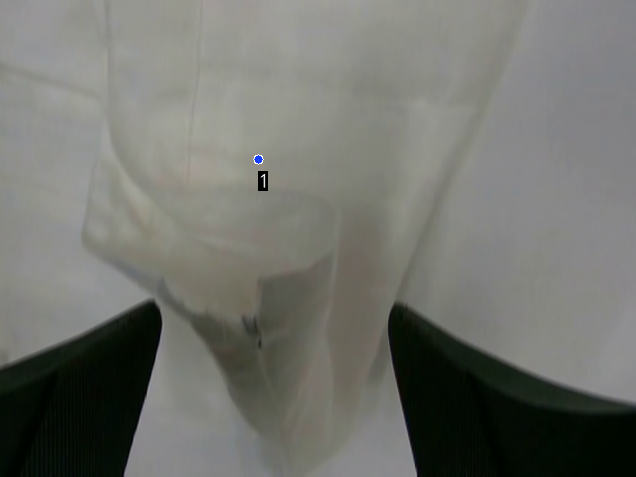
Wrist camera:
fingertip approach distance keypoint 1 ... 83 millimetres.
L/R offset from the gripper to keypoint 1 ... 9 millimetres to the left.
